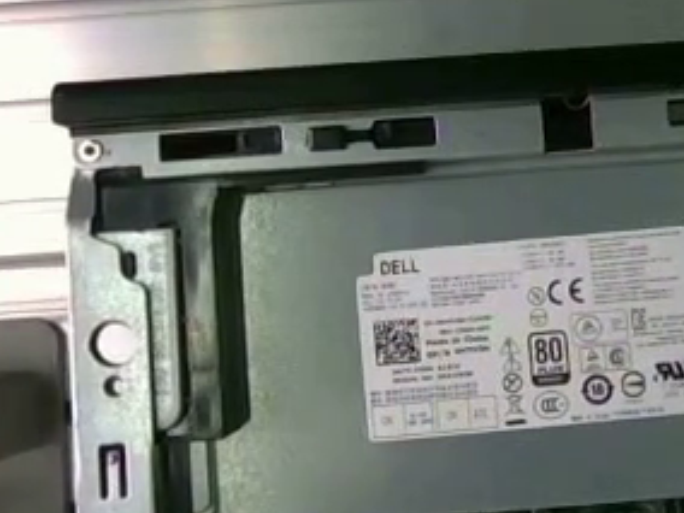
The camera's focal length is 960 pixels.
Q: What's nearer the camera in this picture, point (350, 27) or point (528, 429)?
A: point (528, 429)
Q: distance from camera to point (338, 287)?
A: 21.9cm
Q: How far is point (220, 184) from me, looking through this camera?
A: 21.6cm
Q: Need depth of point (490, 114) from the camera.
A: 20.5cm
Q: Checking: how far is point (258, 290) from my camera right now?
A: 22.1cm
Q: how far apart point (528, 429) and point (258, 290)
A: 6.9cm
